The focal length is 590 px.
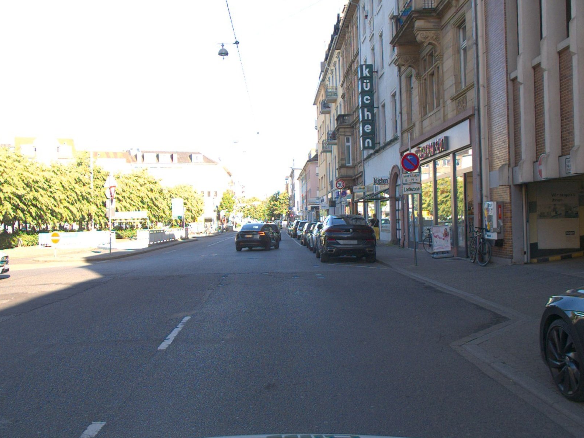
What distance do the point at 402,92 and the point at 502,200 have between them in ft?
42.9

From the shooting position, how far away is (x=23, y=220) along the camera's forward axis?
48090 millimetres

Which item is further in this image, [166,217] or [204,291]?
[166,217]

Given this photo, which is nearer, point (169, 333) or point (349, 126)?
point (169, 333)

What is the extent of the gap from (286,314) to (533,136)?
8776 millimetres

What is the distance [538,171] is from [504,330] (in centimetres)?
774

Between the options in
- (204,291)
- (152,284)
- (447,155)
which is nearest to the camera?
(204,291)

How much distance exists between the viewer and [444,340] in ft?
25.6

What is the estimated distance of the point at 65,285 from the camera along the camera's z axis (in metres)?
15.7

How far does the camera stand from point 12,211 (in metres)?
38.9

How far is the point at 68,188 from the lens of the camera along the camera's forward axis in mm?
55173

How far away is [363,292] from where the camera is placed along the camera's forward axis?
12222mm

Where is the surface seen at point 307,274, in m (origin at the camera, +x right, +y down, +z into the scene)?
(0.43, 1.51, 16.92)

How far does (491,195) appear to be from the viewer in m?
17.7

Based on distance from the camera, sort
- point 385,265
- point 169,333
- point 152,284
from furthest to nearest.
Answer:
1. point 385,265
2. point 152,284
3. point 169,333

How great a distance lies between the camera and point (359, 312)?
9727mm

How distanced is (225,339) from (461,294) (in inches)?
234

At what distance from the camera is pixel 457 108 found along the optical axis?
20.6m

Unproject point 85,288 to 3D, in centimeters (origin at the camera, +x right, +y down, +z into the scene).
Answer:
(-517, 167, 1468)

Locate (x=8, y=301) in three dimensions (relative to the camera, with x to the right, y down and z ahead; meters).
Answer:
(-6.16, 1.72, 12.73)

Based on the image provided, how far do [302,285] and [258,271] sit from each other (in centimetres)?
437

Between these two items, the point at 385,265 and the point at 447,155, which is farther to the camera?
the point at 447,155

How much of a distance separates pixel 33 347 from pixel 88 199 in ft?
174
